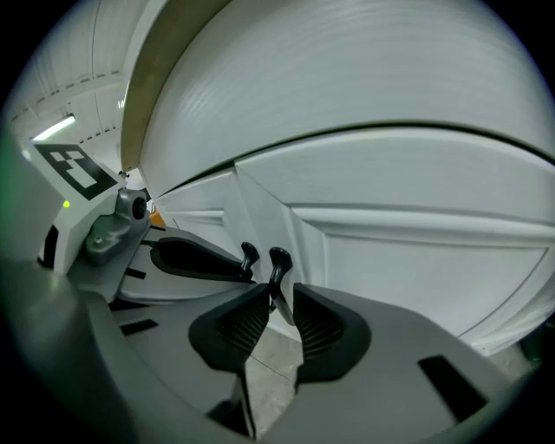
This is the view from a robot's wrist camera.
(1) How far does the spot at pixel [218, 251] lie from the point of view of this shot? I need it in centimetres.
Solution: approx. 12.1 cm
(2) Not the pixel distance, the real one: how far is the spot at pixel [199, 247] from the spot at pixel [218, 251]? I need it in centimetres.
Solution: approx. 1.9 cm
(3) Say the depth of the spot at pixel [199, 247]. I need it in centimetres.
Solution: approx. 10.7 cm
